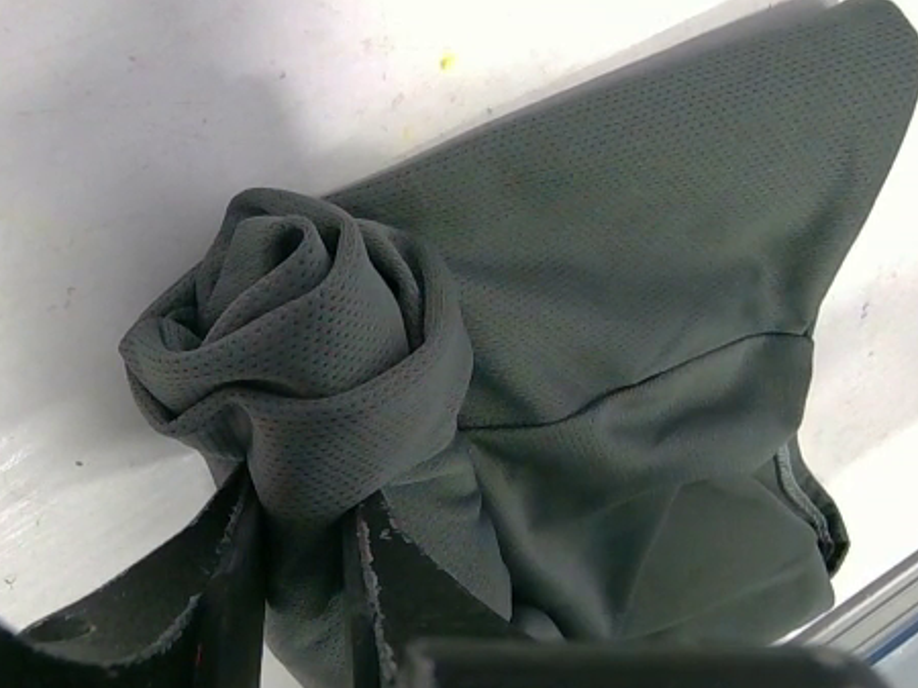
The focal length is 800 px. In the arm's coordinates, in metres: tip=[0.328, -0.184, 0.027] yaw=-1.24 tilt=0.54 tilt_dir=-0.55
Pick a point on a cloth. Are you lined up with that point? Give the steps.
Cloth: at (537, 333)
Spot straight below the gripper: (274, 430)
Error right in the picture ≈ 0.055 m
Error up in the picture ≈ 0.016 m
Picture right, in the arm's axes = (cos(yaw), sin(yaw)) = (cos(-1.24), sin(-1.24)) = (0.325, -0.946)
Picture up, in the arm's axes = (-sin(yaw), cos(yaw)) = (0.946, 0.325)
Move = error right · picture right + error up · picture up = 0.055 · (0.325, -0.946) + 0.016 · (0.946, 0.325) = (0.033, -0.047) m
Target = tip + move = (0.328, -0.184) + (0.033, -0.047) = (0.361, -0.231) m
Distance to move = √(0.033² + (-0.047)²) = 0.057 m
Lined up (within 0.02 m)? 0.057 ≥ 0.02, so no
